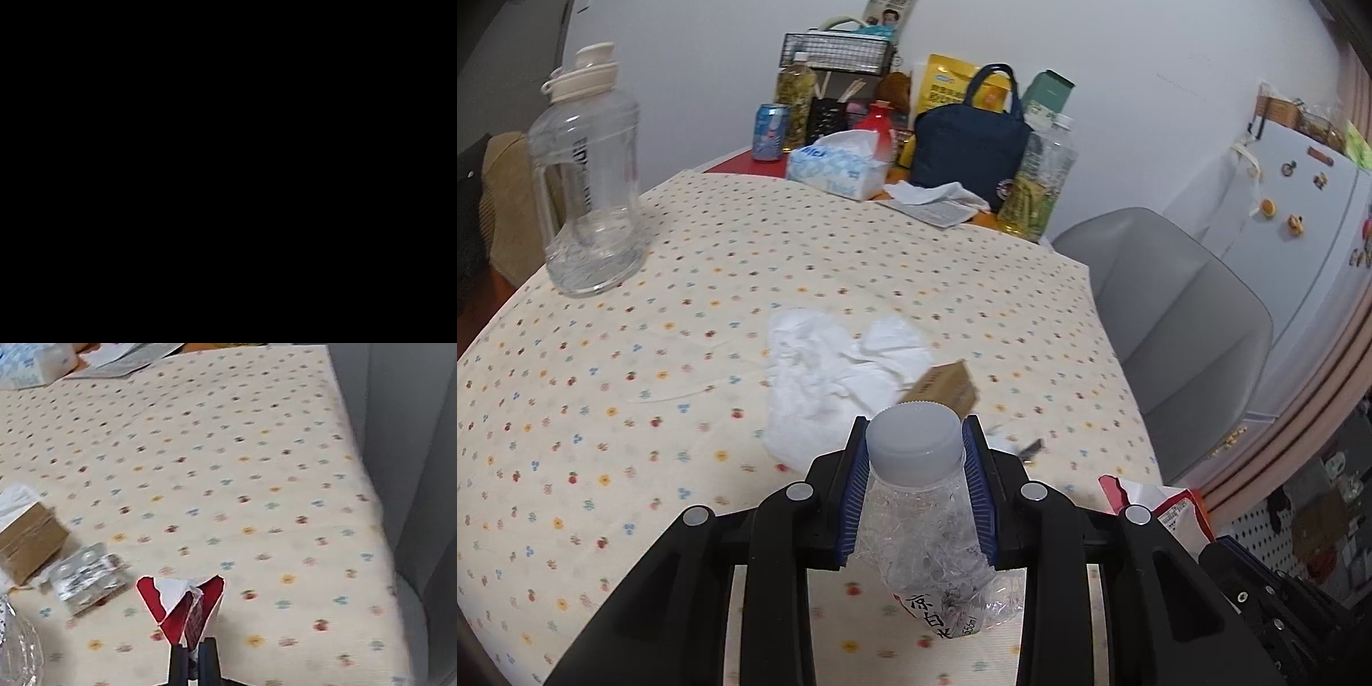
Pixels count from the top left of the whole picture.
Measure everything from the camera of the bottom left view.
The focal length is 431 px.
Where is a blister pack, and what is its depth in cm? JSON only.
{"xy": [89, 581], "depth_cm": 24.3}
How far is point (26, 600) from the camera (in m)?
0.27
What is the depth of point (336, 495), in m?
0.30
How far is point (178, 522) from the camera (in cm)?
30.4
